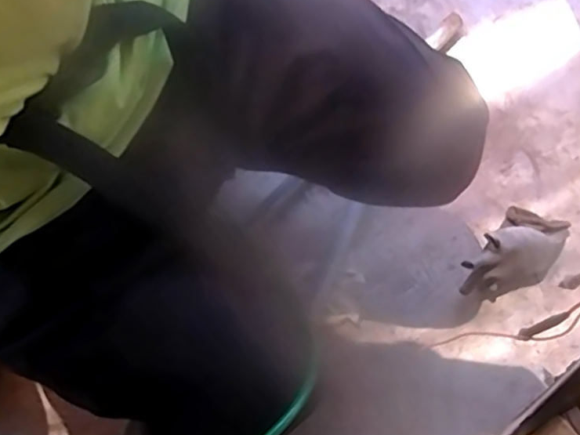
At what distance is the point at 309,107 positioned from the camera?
20.56 inches

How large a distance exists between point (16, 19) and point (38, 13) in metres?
0.014

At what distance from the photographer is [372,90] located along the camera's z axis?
0.514 m

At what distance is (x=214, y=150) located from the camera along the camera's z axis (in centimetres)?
52.0

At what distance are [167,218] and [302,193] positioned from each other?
0.336 metres

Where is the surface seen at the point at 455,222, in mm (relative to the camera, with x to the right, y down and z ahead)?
(231, 9, 788)

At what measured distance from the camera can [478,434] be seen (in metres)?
0.668

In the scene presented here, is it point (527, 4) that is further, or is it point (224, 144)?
point (527, 4)

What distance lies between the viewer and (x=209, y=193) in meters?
0.519

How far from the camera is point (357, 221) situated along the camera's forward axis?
792mm

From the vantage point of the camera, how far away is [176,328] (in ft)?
1.700

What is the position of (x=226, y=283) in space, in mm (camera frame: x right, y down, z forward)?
(-55, 61, 520)

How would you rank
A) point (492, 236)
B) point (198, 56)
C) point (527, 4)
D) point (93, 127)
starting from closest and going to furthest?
point (93, 127), point (198, 56), point (492, 236), point (527, 4)

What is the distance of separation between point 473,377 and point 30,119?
0.565 meters

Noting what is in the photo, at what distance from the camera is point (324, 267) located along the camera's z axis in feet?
2.548

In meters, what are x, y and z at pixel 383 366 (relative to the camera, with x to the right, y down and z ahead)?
(0.122, 0.194, 0.721)

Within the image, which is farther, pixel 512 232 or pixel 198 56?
pixel 512 232

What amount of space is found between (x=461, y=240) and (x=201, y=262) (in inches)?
16.02

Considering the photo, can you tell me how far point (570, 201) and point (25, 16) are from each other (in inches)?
27.86

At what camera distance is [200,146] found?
0.515 meters

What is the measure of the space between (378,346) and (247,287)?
0.916ft

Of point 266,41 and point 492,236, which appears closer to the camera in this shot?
point 266,41

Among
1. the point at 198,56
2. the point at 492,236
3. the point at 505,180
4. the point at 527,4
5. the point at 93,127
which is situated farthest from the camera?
the point at 527,4
